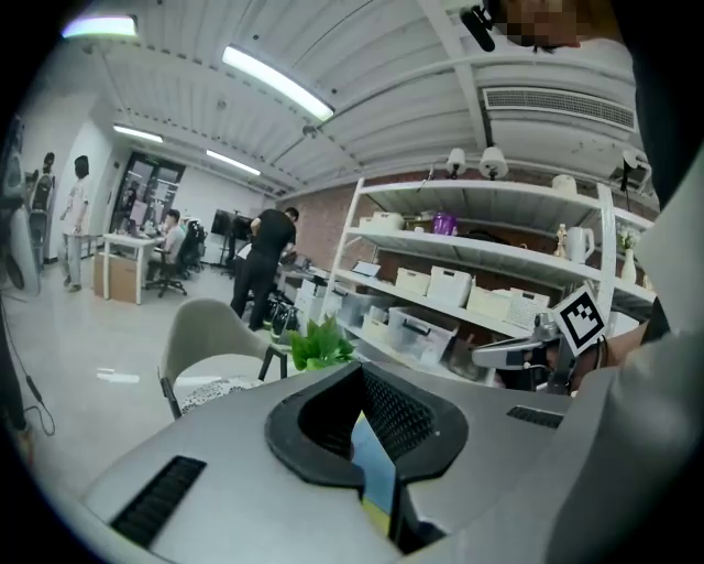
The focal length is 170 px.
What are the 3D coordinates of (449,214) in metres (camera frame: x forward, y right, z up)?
(1.443, 0.894, 0.651)

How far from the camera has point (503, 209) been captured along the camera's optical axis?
0.992 m

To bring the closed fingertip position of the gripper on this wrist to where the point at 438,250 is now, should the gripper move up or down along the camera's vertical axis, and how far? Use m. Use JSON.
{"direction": "up", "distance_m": 0.314}

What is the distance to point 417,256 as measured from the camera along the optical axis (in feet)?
5.758

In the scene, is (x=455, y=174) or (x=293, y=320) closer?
(x=455, y=174)

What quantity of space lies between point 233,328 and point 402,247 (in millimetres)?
1569

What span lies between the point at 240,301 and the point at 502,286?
2.738 m

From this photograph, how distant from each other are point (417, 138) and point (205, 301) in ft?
8.458

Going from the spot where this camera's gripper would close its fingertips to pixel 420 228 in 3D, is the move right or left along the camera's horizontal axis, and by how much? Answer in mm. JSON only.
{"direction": "right", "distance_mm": 443}

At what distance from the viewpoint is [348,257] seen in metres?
2.456

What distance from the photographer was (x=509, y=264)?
0.954 meters

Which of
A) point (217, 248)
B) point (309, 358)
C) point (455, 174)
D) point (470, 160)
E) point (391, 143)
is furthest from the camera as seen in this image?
point (217, 248)

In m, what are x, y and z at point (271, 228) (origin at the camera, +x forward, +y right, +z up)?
(1.649, -0.943, 0.571)

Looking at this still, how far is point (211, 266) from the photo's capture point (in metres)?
3.824

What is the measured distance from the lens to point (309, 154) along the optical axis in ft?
8.578

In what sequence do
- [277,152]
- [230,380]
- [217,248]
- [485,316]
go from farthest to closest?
[217,248]
[277,152]
[485,316]
[230,380]

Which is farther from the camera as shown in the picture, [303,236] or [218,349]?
[303,236]

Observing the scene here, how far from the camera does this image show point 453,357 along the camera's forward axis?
962mm

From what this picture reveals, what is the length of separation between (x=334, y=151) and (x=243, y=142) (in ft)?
6.433

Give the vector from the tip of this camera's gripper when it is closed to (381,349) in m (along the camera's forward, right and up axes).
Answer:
(1.054, 0.164, -0.454)

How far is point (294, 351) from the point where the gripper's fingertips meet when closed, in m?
0.237

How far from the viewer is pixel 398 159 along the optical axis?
219.2cm

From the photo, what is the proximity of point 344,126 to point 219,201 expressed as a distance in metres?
4.107

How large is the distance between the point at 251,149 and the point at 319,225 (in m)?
2.265

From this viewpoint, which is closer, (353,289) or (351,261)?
(353,289)

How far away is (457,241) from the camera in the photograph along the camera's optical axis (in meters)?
0.937

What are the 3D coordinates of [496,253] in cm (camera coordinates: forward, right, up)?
(79.7, 80.8, 15.7)
